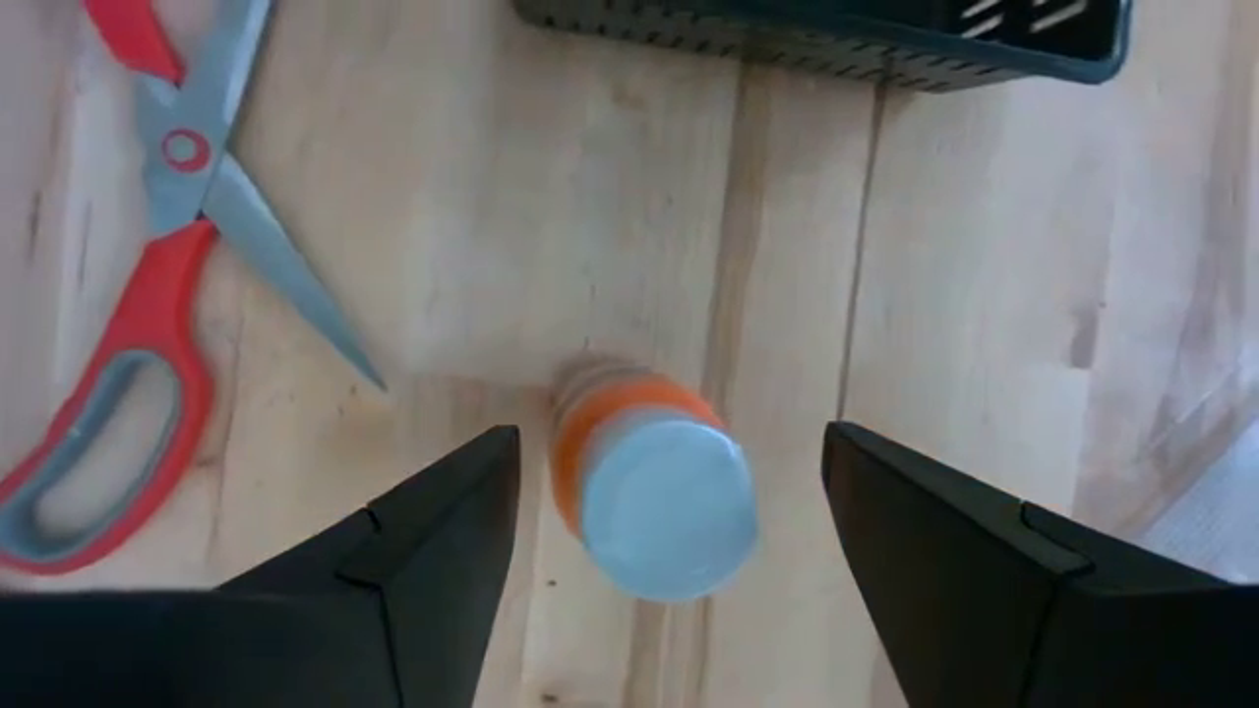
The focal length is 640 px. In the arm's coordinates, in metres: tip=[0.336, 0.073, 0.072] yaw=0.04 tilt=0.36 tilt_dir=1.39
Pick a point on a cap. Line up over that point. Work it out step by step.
Cap: at (667, 516)
Where the gripper would land: (686, 460)
Gap right in the picture ≈ -0.006 m
Gap up in the picture ≈ -0.005 m
Picture right, in the arm's axes = (cos(yaw), sin(yaw)) = (cos(0.04), sin(0.04)) = (0.999, 0.040)
Picture up, in the arm's axes = (-sin(yaw), cos(yaw)) = (-0.040, 0.999)
Move = gap right × picture right + gap up × picture up = -0.006 × (0.999, 0.040) + (-0.005) × (-0.040, 0.999) = (-0.006, -0.005) m
Goal = tip + move = (0.336, 0.073) + (-0.006, -0.005) = (0.330, 0.068) m
Distance to move = √((-0.006)² + (-0.005)²) = 0.008 m
Lined up before the move (within 0.02 m)? 0.008 < 0.02, so yes
